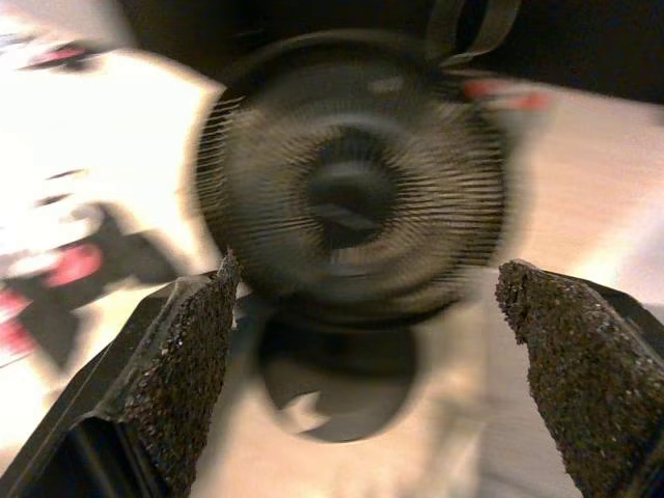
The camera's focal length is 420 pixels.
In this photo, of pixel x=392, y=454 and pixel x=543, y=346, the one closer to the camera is pixel x=543, y=346.
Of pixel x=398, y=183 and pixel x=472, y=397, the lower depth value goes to pixel x=398, y=183.
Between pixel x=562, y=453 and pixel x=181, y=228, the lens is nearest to pixel x=562, y=453.
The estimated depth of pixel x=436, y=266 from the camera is 18.7 inches.
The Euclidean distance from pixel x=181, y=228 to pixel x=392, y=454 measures 23.1 inches.
